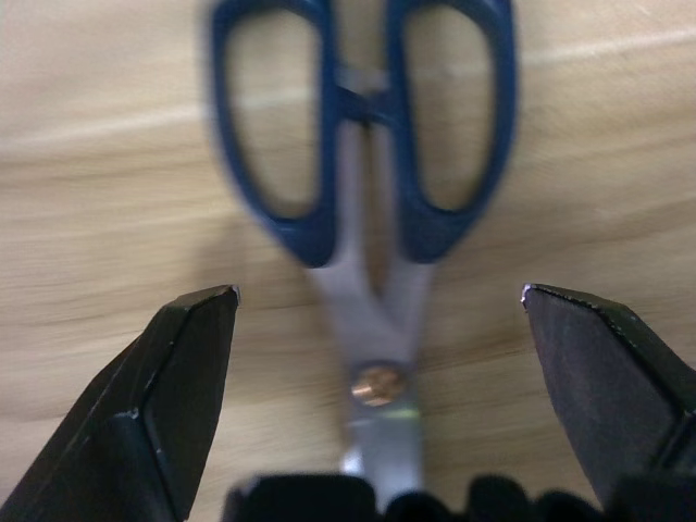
Input: Which has the larger distance to the camera, pixel column 445, row 90 or pixel column 221, row 362? Answer in a sentence.
Output: Depth comparison of pixel column 445, row 90 and pixel column 221, row 362: the farther is pixel column 445, row 90.
Input: Distance, pixel column 533, row 169 to pixel column 336, row 415? Report lengths in cm. Answer in a sentence.
Output: The 3D distance between pixel column 533, row 169 and pixel column 336, row 415 comes to 8.5 cm.
Input: What's the camera depth reading for pixel column 440, row 159? Report lengths in cm. Answer in a sentence.
Output: Pixel column 440, row 159 lies at roughly 11.6 cm from the camera.
